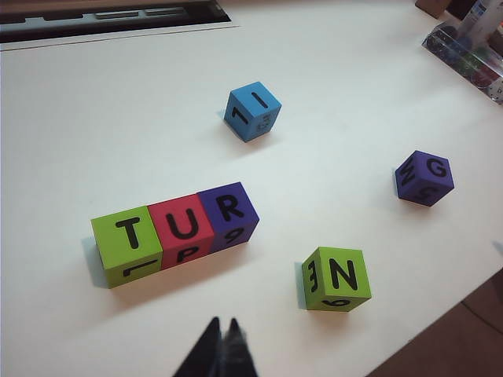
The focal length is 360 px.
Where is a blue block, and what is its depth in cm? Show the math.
Pixel: (252, 110)
Opposite edges: (233, 90), (269, 130)
Size in pixels = √((269 - 233)² + (130 - 90)²) = 54 px
Real size ≈ 7.4 cm
Depth = focal length · real size / size in pixels = 360 · 7.4 / 54 = 49.3 cm
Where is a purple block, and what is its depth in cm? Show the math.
Pixel: (423, 177)
Opposite edges: (418, 203), (431, 154)
Size in pixels = √((431 - 418)² + (203 - 154)²) = 51 px
Real size ≈ 7.0 cm
Depth = focal length · real size / size in pixels = 360 · 7.0 / 51 = 49.4 cm
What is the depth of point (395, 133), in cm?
58.6
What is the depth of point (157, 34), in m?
0.57
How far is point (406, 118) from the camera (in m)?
0.62
